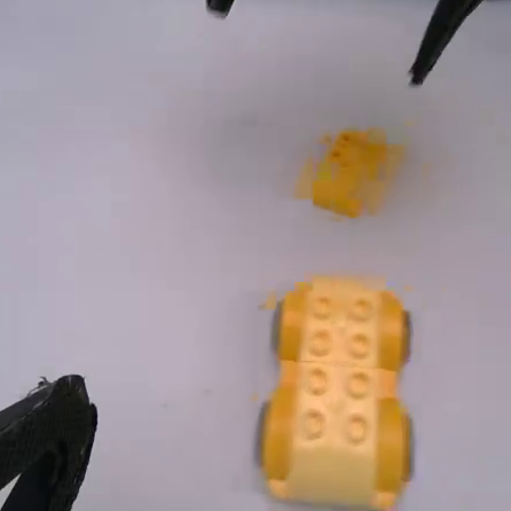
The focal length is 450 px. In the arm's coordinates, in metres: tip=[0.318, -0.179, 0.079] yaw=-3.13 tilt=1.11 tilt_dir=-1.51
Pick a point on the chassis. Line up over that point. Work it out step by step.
Chassis: at (339, 402)
Where the gripper would land: (329, 474)
Offset right in the image ~ 0.004 m
Offset up in the image ~ 0.023 m
Image right, in the arm's axes = (cos(yaw), sin(yaw)) = (cos(-3.13), sin(-3.13)) = (-1.000, -0.012)
Image up, in the arm's axes = (-sin(yaw), cos(yaw)) = (0.012, -1.000)
Move = offset right * image right + offset up * image up = 0.004 * (-1.000, -0.012) + 0.023 * (0.012, -1.000) = (-0.004, -0.023) m
New position = tip + move = (0.318, -0.179) + (-0.004, -0.023) = (0.314, -0.202) m
Distance to move = sqrt((-0.004)**2 + (-0.023)**2) = 0.023 m
Lined up to begin with (within 0.02 m)? 0.023 >= 0.02, so no
